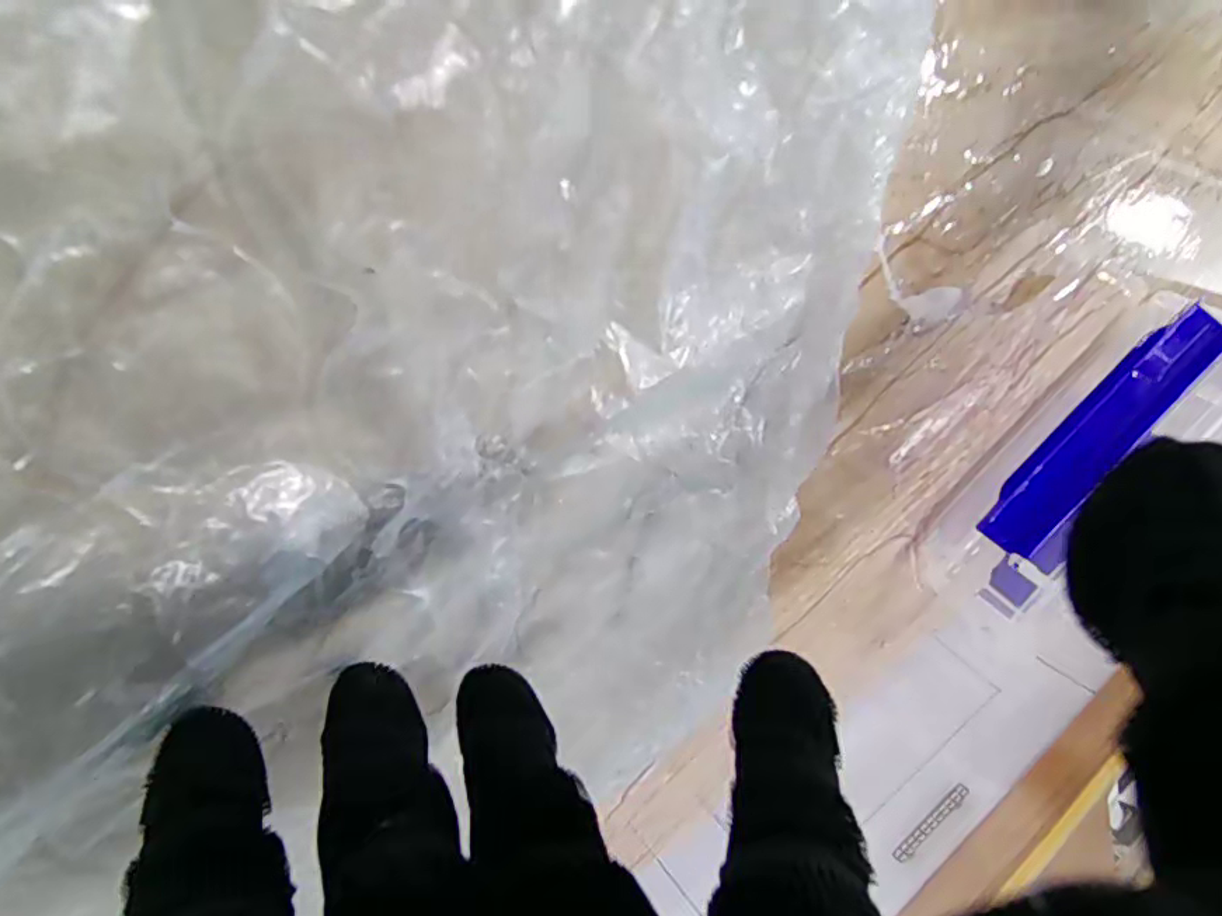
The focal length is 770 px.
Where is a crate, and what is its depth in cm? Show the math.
Location: (1100, 421)
Opposite edges: (996, 544), (1210, 316)
Apparent size = sqrt((1210 - 996)^2 + (544 - 316)^2) = 313 px
True size: about 16.2 cm
Depth = focal length * true size / apparent size = 770 * 16.2 / 313 = 39.9 cm
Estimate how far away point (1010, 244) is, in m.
0.257
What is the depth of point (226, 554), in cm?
11.7
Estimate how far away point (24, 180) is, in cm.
8.6
